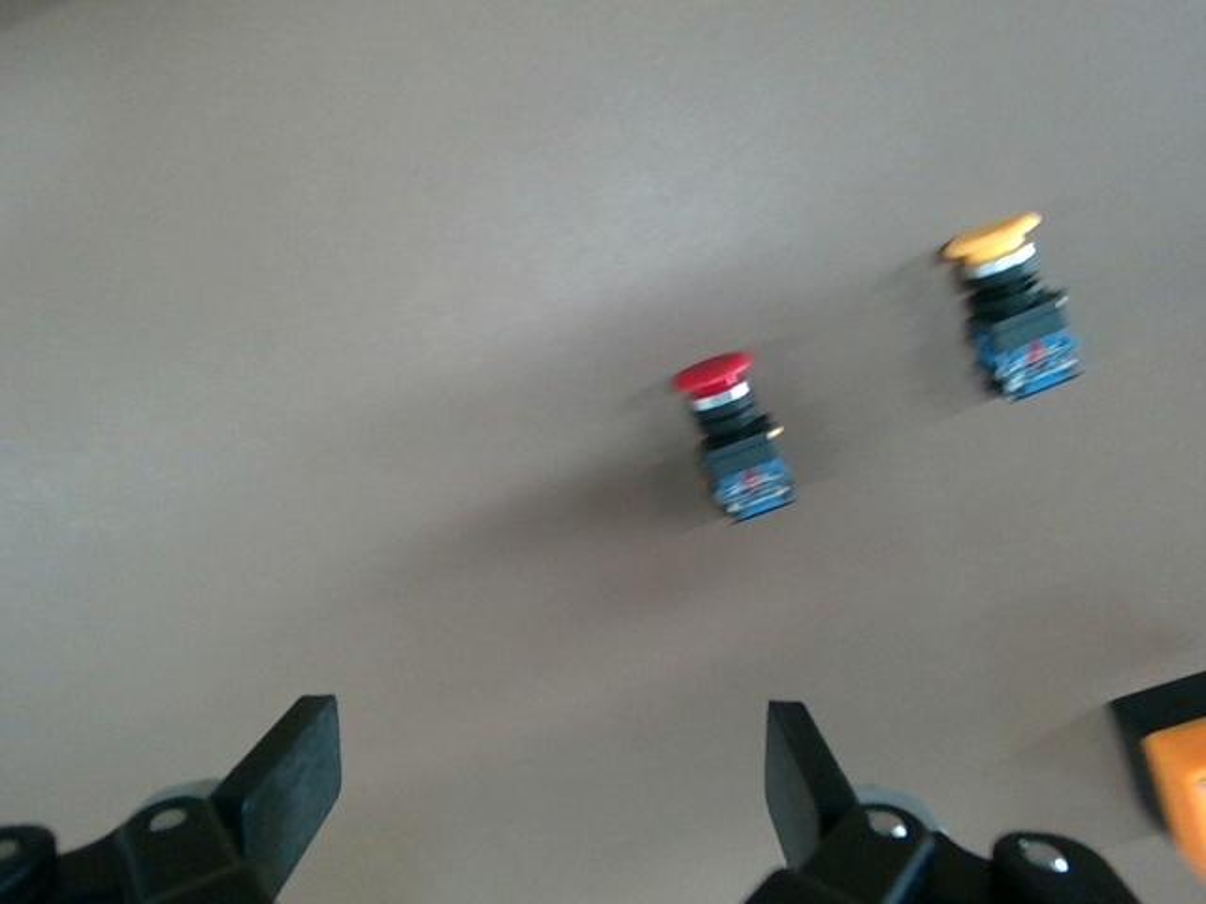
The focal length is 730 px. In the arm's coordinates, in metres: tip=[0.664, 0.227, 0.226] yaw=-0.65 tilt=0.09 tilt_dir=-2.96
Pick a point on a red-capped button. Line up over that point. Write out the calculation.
Red-capped button: at (722, 371)
Where the gripper would land: (610, 487)
Offset right in the picture ≈ 0.055 m
Offset up in the picture ≈ 0.063 m
Picture right, in the arm's axes = (cos(yaw), sin(yaw)) = (cos(-0.65), sin(-0.65)) = (0.796, -0.605)
Picture up, in the arm's axes = (-sin(yaw), cos(yaw)) = (0.605, 0.796)
Move = offset right × picture right + offset up × picture up = 0.055 × (0.796, -0.605) + 0.063 × (0.605, 0.796) = (0.082, 0.017) m
Goal = tip + move = (0.664, 0.227) + (0.082, 0.017) = (0.746, 0.244) m
Length of the move = √(0.082² + 0.017²) = 0.084 m
Lined up to begin with (within 0.02 m)? 0.084 ≥ 0.02, so no
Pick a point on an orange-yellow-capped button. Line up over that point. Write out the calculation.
Orange-yellow-capped button: at (1003, 236)
Where the gripper would land: (610, 487)
Offset right in the picture ≈ 0.180 m
Offset up in the picture ≈ 0.123 m
Picture right, in the arm's axes = (cos(yaw), sin(yaw)) = (cos(-0.65), sin(-0.65)) = (0.796, -0.605)
Picture up, in the arm's axes = (-sin(yaw), cos(yaw)) = (0.605, 0.796)
Move = offset right × picture right + offset up × picture up = 0.180 × (0.796, -0.605) + 0.123 × (0.605, 0.796) = (0.218, -0.011) m
Goal = tip + move = (0.664, 0.227) + (0.218, -0.011) = (0.882, 0.216) m
Length of the move = √(0.218² + (-0.011)²) = 0.218 m
Lined up to begin with (within 0.02 m)? 0.218 ≥ 0.02, so no
